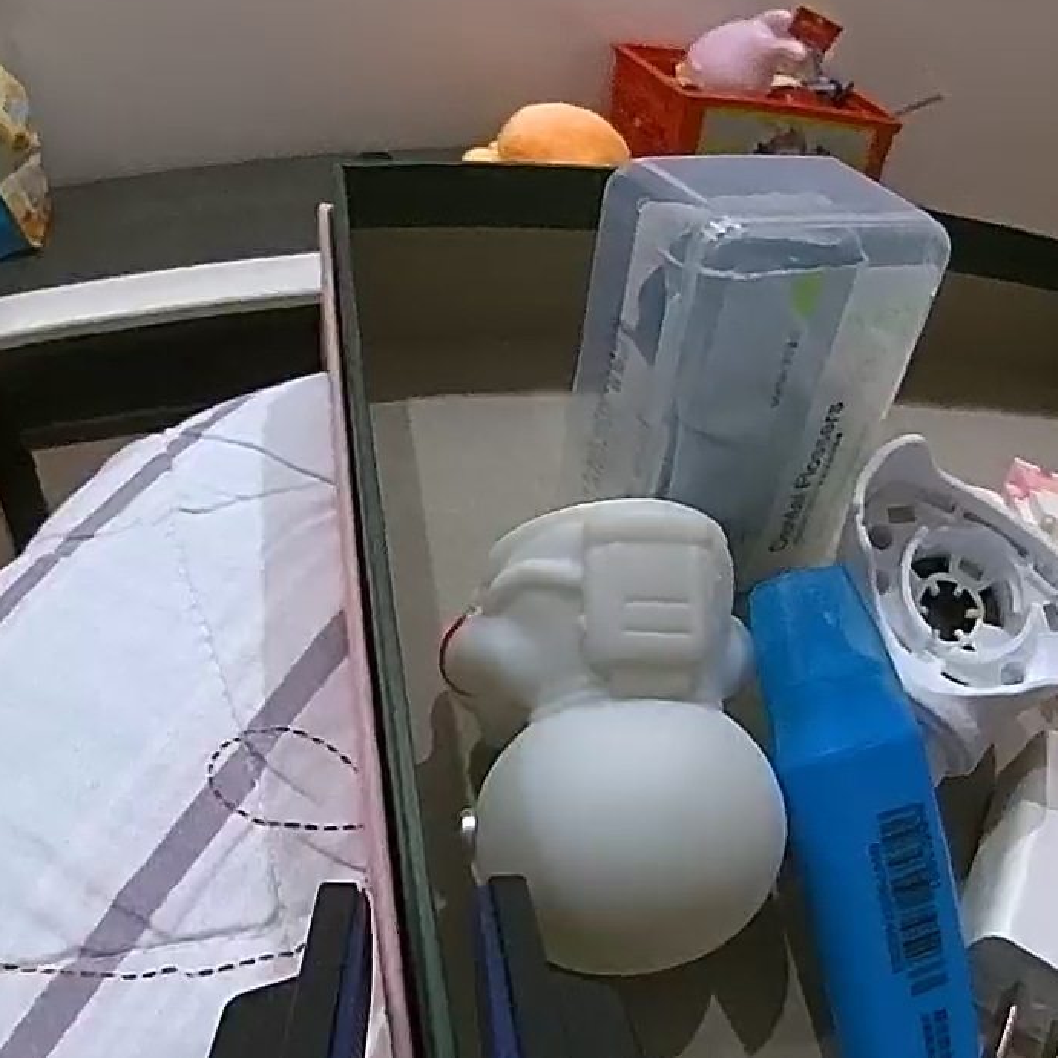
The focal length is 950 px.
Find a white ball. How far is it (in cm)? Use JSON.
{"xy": [637, 818], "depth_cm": 12.0}
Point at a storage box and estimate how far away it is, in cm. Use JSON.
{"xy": [653, 111], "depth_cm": 97.7}
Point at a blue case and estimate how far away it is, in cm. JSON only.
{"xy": [867, 845], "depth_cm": 12.9}
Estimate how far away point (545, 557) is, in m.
0.133
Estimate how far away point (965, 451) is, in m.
0.240
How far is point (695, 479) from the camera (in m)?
0.155
